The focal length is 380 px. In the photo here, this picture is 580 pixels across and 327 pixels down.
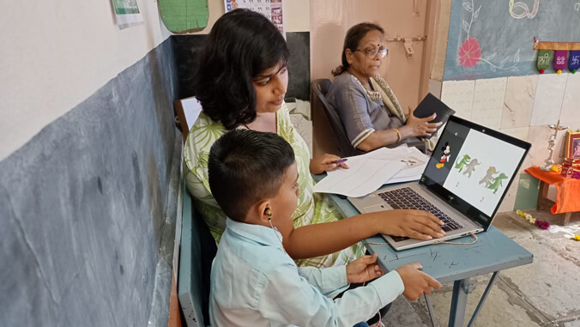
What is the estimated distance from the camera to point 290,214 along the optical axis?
35.6 inches

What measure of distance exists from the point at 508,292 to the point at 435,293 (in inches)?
15.1

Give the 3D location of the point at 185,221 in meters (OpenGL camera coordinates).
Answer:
(-0.25, -0.14, -0.91)

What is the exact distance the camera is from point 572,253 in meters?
2.34

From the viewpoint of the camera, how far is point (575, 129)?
291 cm

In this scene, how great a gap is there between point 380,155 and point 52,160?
1289 mm

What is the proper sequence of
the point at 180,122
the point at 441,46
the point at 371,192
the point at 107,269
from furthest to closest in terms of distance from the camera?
1. the point at 441,46
2. the point at 180,122
3. the point at 371,192
4. the point at 107,269

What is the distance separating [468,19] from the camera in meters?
2.49

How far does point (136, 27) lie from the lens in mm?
831

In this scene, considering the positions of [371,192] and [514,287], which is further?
[514,287]

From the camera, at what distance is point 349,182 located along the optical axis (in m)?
1.28

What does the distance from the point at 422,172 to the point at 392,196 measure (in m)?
0.19

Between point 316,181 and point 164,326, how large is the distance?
88cm

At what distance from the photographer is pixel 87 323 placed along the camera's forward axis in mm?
336

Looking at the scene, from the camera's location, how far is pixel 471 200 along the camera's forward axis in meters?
1.02

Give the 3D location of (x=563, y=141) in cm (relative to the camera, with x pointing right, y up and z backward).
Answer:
(207, 17, -289)

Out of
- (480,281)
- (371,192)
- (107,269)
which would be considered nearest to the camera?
(107,269)

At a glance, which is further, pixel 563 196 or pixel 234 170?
pixel 563 196

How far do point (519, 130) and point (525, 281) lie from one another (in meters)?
1.23

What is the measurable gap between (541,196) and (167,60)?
2.85 m

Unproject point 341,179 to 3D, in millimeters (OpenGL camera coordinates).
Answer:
(175, -56, -1308)

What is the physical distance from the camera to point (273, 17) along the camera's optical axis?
2.37 meters

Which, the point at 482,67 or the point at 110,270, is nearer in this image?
the point at 110,270
